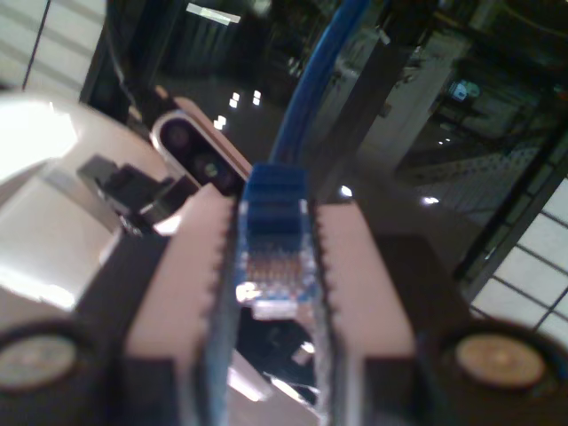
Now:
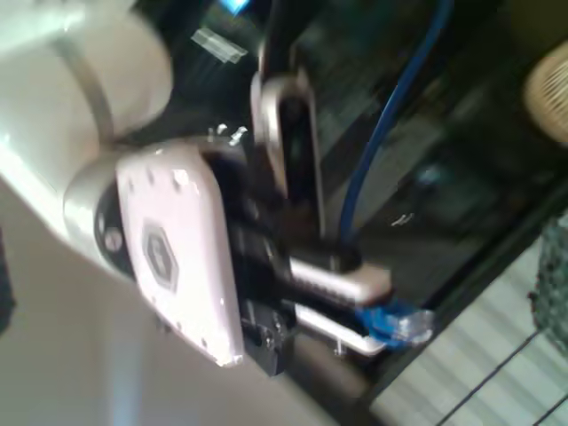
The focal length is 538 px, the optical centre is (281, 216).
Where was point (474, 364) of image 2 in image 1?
[546, 278]
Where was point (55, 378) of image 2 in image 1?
hidden
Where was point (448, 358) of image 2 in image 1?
[519, 280]
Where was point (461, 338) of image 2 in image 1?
[528, 257]
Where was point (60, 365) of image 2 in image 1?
hidden
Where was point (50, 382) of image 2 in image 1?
hidden
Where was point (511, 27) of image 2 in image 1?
out of view
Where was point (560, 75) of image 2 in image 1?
out of view
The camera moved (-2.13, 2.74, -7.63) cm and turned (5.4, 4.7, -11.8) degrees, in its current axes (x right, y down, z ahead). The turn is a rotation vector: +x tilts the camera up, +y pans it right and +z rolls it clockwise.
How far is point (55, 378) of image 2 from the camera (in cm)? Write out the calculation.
Match in image 1: hidden, so can't triangulate
Depth ≈ 112.5 cm
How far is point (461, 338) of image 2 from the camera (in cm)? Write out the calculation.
Match in image 1: (528, 257)
Lens distortion: small
Without the rotation = (528, 257) rotated by (-5.4, -4.7, 11.8) degrees = (462, 351)
Shift in y = 351 - 338 = 13 px
Pixels from centre = 351 - 216 = 135 px
Depth = (focal length × move down - pixels from centre × move ahead) / shift = (538 × 2.74 - 135 × (-7.63)) / 13 = (1474.12 - (-1030.05)) / 13 = 2504.17 / 13 = 192.6 cm
